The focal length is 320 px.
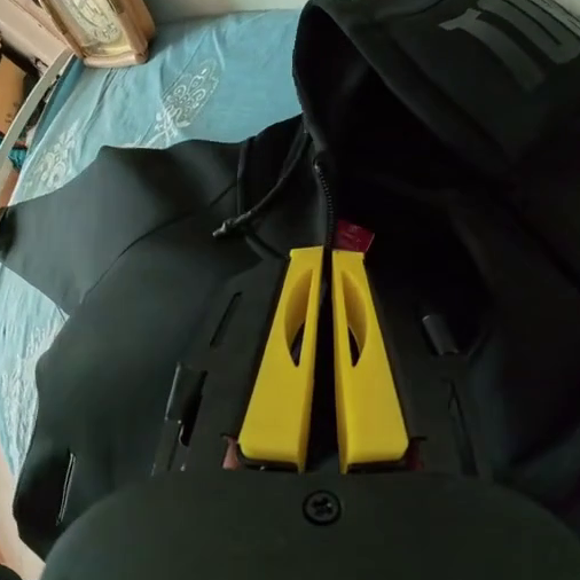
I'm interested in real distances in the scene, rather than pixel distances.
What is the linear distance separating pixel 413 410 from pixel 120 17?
0.753 meters

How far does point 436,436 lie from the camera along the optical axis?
61mm

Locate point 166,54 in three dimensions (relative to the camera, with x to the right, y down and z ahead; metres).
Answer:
(-0.229, -0.404, 0.451)

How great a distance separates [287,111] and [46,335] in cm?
47.7

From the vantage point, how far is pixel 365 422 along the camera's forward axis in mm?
66

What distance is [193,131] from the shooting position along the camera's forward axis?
366 mm

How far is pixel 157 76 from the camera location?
0.445 m

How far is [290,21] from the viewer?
34.1 centimetres

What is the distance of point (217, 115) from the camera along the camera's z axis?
1.158ft

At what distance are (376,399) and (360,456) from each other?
1.4cm

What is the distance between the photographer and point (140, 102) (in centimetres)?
44.8

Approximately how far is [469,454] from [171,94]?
526mm

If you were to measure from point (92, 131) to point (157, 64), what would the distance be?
176 mm

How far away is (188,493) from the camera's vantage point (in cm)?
5.0

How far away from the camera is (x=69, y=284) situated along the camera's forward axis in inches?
15.50

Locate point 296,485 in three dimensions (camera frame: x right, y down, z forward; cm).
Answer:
(0.0, 3.4, 5.1)

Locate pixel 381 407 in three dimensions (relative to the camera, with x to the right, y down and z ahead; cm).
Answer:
(2.0, 2.7, 6.8)
